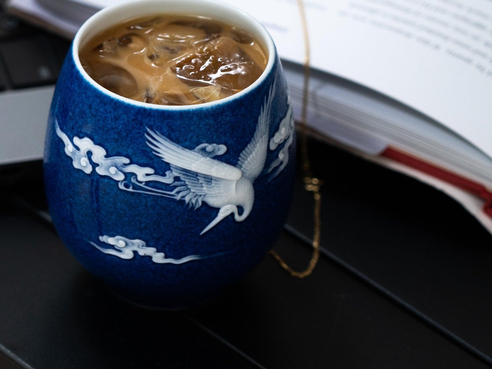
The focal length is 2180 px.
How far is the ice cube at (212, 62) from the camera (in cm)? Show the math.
Opposite edges: (170, 67), (265, 67)
True size ~ 3.1 cm
Size in pixels = 265 - 170 = 95 px
Distance = focal length * true size / size in pixels = 2180 * 3.1 / 95 = 71.1 cm
